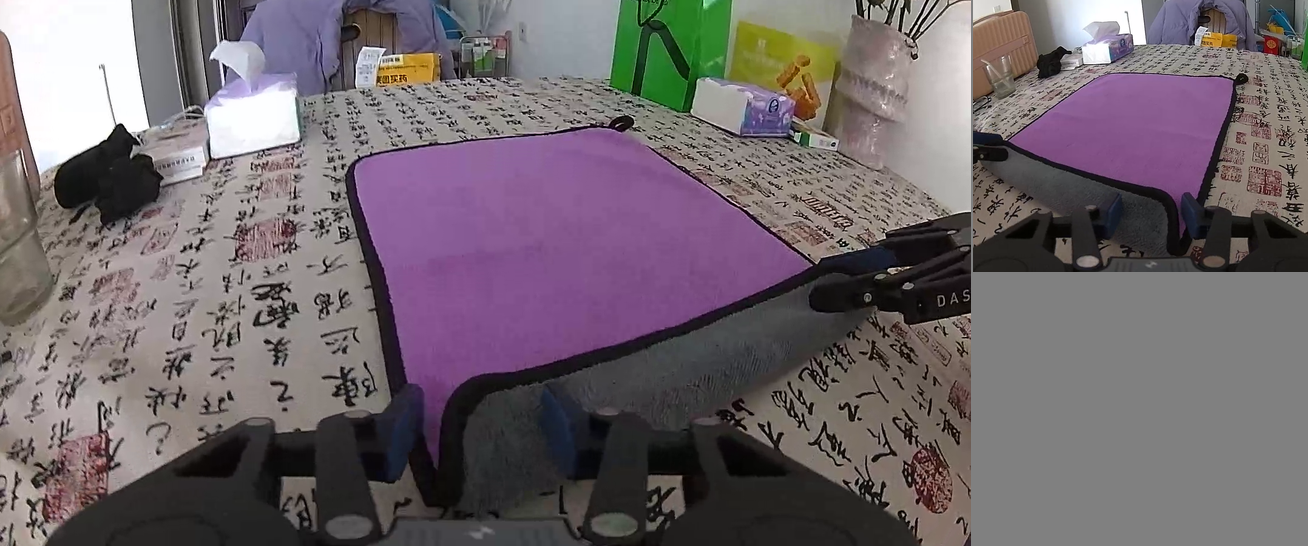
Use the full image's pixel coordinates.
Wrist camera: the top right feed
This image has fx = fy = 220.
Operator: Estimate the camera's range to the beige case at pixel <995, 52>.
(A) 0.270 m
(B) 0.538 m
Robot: (B) 0.538 m
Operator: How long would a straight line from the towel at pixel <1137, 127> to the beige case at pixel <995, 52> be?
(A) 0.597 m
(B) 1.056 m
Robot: (A) 0.597 m
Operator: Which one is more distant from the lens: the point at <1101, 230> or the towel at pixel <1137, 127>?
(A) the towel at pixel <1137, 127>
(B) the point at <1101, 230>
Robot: (A) the towel at pixel <1137, 127>
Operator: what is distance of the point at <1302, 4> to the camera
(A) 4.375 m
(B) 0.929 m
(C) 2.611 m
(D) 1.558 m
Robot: (D) 1.558 m
